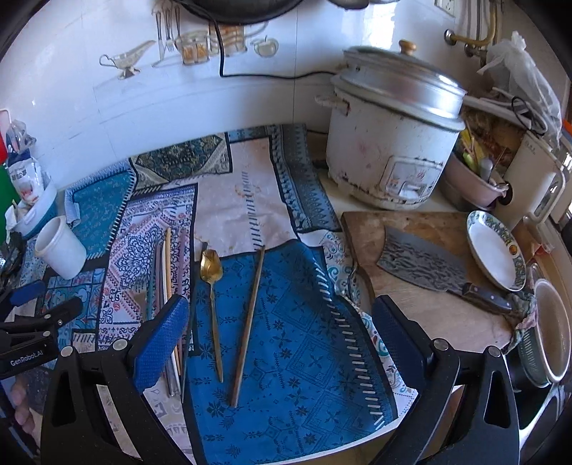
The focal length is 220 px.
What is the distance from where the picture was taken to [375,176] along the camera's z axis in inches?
12.64

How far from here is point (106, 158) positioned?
1.298 ft

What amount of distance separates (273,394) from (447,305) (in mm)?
262

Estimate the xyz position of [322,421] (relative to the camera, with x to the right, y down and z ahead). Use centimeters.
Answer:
(4.8, 20.5, 17.8)

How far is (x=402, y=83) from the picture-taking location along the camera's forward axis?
0.682 ft

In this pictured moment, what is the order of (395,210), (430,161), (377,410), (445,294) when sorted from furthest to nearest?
(395,210), (430,161), (445,294), (377,410)

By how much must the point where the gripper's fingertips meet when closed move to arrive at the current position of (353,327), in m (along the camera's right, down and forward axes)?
(0.084, 0.069, 0.102)

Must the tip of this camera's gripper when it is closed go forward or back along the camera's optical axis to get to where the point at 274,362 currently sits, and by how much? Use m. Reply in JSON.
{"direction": "forward", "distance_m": 0.095}

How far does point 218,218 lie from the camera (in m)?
0.361

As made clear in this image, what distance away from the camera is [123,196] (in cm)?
41.0

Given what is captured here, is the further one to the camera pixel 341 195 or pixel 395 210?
pixel 341 195

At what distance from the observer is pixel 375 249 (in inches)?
12.00

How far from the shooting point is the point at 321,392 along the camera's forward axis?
0.201 meters

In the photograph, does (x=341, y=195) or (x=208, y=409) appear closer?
(x=208, y=409)

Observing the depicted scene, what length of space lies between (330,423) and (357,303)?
15.7cm

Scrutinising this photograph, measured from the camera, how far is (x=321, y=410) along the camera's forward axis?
18.7 centimetres

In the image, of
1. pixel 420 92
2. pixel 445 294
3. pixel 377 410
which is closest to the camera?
pixel 377 410

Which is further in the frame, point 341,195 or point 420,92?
point 341,195

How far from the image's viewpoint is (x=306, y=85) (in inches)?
15.25

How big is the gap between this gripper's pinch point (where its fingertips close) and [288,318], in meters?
0.147

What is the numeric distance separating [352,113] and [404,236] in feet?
0.693

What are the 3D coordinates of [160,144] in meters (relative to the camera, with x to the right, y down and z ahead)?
(-0.272, -0.210, 0.421)

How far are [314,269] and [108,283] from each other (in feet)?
1.073

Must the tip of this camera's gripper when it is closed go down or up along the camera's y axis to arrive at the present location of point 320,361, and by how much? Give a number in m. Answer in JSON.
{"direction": "down", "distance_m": 0.109}

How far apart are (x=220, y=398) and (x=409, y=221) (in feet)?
1.291

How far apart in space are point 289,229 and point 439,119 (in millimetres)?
289

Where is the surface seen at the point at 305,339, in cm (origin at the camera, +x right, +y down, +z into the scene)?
(3.1, 12.3, 24.3)
